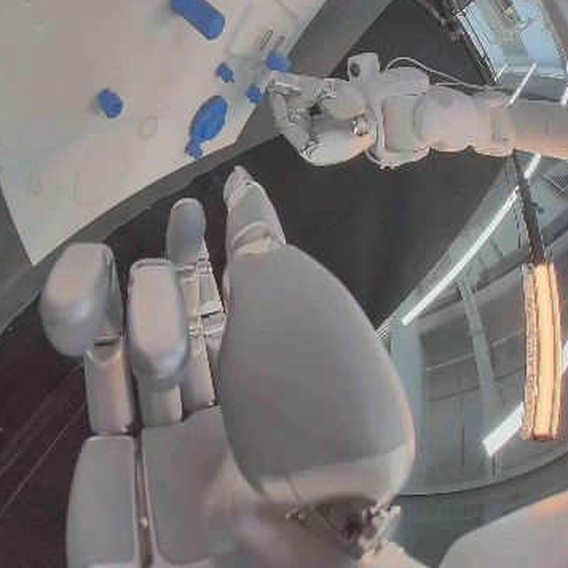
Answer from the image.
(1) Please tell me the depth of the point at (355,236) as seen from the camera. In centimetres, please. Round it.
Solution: 116 centimetres
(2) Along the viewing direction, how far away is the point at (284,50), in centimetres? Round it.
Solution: 26 centimetres
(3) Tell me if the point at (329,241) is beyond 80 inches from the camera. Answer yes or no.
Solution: no
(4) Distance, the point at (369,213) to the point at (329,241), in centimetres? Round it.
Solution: 25 centimetres
